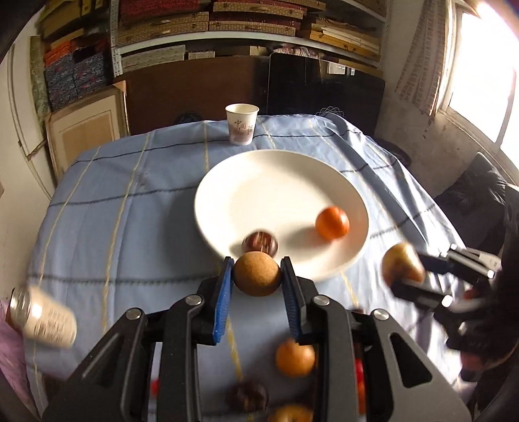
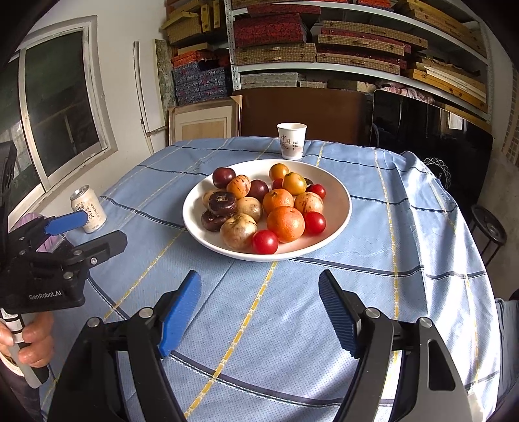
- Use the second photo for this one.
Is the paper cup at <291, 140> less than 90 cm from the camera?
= Yes
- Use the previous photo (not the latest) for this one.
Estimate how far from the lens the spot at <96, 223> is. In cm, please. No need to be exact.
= 26
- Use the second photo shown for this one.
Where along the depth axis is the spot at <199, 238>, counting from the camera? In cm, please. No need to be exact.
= 23
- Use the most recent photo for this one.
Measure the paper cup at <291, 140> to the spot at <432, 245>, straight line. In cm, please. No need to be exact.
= 37
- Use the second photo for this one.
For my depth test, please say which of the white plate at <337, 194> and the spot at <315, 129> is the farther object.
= spot at <315, 129>
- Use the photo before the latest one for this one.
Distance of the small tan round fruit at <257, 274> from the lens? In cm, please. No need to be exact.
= 11
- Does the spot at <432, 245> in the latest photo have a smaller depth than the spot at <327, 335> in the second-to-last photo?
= No
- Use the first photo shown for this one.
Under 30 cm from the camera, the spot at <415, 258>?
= Yes
